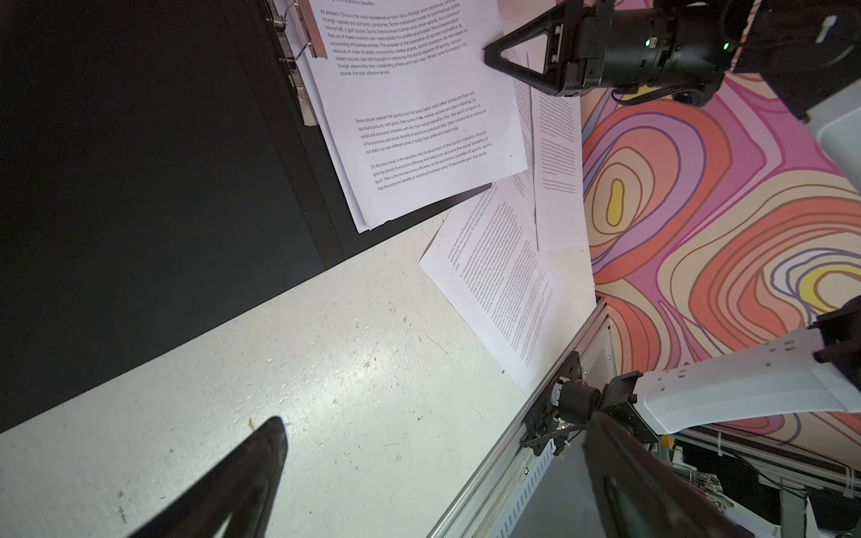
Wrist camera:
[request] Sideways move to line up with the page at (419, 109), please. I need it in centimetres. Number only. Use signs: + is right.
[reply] -1.0
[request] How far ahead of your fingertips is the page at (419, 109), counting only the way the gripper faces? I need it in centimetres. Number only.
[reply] 29.8
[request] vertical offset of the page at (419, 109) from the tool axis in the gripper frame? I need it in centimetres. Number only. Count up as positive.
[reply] 8.3
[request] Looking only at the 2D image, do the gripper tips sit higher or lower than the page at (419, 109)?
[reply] lower
